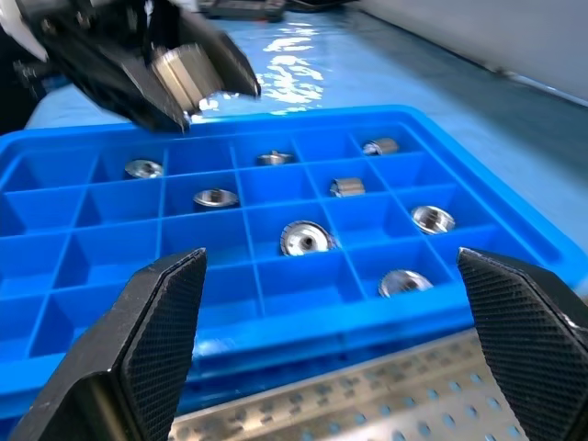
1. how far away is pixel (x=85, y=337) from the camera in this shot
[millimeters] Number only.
61
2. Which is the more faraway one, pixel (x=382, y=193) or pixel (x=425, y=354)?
pixel (x=382, y=193)
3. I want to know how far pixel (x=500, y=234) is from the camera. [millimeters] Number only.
229
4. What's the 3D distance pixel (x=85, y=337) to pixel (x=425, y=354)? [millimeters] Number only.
170
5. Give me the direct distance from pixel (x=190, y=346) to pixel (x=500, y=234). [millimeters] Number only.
213
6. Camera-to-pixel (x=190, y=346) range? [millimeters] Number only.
85
